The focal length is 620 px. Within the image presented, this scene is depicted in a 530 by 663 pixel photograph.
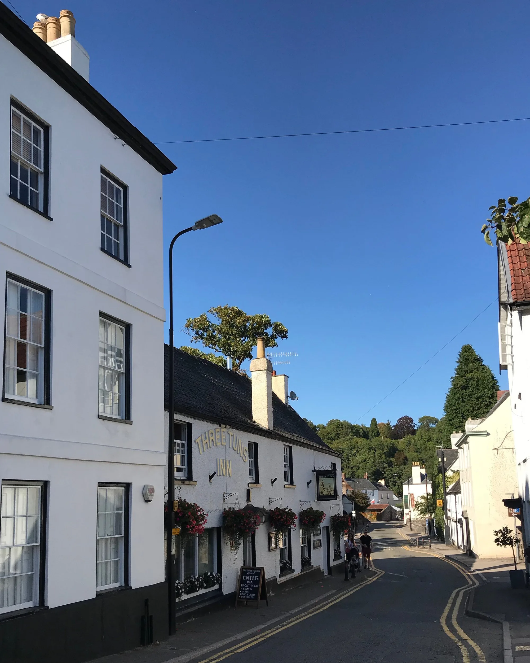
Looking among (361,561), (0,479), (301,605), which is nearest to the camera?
(0,479)

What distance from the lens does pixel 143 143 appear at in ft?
45.7

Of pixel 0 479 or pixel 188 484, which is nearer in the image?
pixel 0 479

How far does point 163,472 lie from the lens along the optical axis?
13.4m

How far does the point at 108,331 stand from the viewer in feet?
40.4

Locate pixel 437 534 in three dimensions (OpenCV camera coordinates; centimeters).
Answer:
(1669, 1961, 5959)

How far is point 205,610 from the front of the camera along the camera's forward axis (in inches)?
629

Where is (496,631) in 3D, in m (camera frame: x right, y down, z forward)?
(4.99, 6.47, 13.28)

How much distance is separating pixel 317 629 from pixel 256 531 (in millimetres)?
6244

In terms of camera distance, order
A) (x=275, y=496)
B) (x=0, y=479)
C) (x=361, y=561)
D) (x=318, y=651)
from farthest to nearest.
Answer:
(x=361, y=561) → (x=275, y=496) → (x=318, y=651) → (x=0, y=479)

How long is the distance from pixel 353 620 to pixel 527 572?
8976 millimetres

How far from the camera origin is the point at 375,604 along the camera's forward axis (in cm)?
1848

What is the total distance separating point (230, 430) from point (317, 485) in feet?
33.5

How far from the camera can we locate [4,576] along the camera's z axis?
8984 mm

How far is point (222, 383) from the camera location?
920 inches

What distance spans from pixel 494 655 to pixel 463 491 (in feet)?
114

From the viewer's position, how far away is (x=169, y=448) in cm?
1356

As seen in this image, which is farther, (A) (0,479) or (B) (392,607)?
(B) (392,607)

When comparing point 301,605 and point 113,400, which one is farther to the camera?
point 301,605

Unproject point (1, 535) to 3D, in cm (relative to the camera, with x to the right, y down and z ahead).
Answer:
(-385, 298, 900)

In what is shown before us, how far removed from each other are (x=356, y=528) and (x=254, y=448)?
63272 mm

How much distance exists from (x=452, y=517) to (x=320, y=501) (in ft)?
89.4

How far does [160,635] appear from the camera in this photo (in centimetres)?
1245
